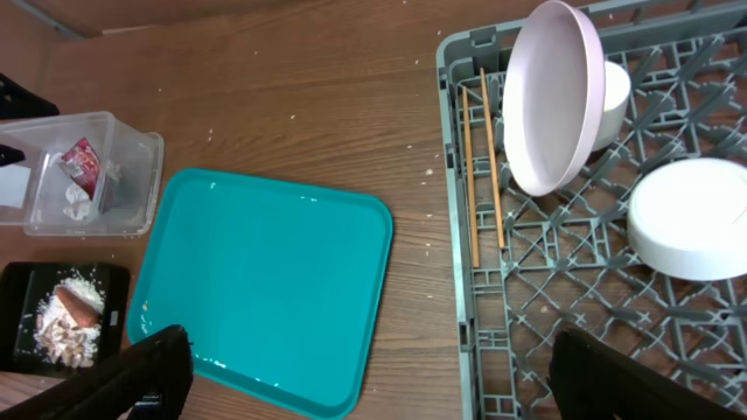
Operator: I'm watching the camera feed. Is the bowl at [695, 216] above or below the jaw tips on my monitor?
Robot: above
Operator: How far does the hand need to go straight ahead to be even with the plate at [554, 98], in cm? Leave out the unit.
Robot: 31.2
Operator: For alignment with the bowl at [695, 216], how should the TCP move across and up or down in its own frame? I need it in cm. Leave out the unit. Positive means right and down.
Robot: +28.6, +7.3
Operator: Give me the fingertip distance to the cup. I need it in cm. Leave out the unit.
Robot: 37.3
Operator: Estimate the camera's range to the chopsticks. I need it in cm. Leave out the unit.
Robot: 47.6
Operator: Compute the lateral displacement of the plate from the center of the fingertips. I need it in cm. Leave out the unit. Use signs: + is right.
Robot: +18.0
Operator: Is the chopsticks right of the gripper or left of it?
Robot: right
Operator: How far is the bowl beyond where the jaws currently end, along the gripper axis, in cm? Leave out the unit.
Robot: 22.9
